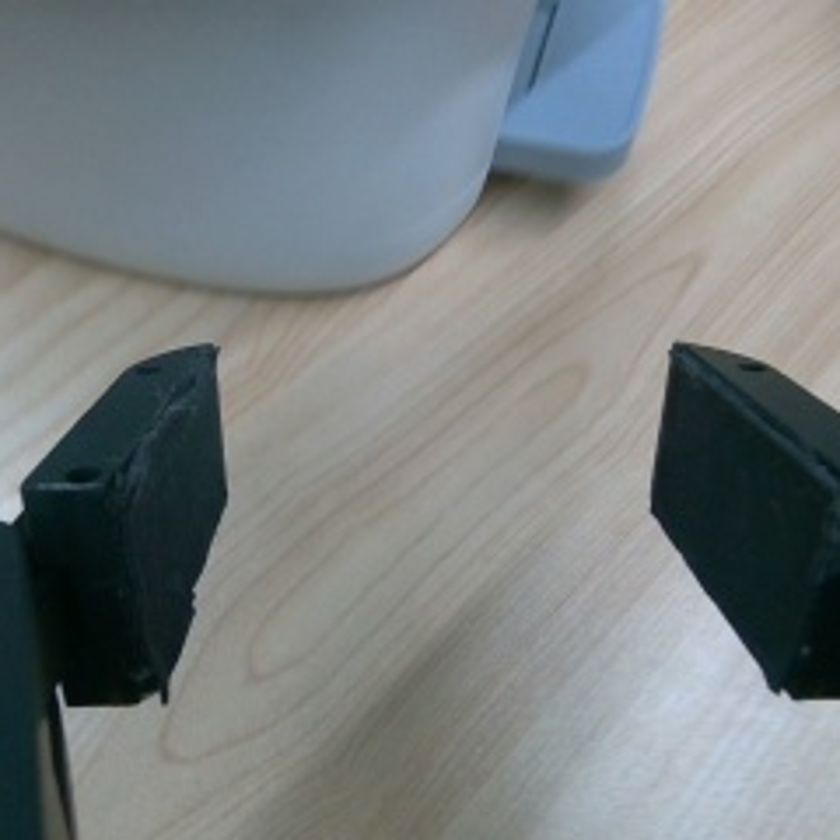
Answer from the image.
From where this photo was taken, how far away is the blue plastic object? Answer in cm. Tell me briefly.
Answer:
About 18.6 centimeters from the camera.
